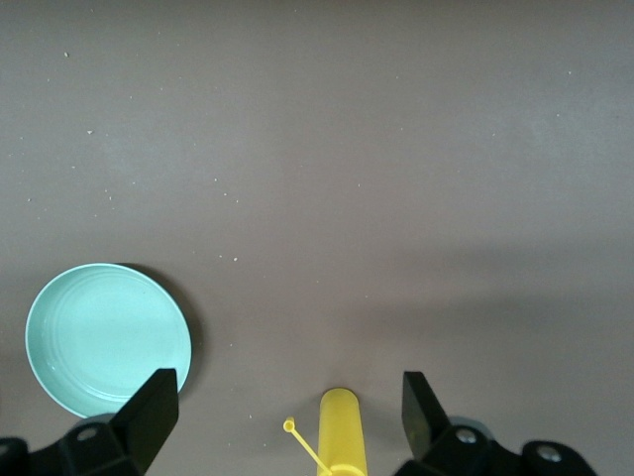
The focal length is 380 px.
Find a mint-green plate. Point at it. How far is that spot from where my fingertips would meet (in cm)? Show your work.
Where the fingertips would meet: pixel (294, 379), depth ≈ 16.4 cm
Mint-green plate: pixel (104, 326), depth ≈ 46.8 cm
Forward = object depth − fingertip depth = 46.8 − 16.4 = 30.4 cm
Right of the fingertips ≈ -25.4 cm
Down from the fingertips ≈ 4.8 cm
Straight-line distance = √(forward² + right² + down²) = √(30.4² + (-25.4)² + 4.8²) = 39.9 cm
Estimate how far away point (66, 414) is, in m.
0.49
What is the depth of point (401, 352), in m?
0.46
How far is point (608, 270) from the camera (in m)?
0.44
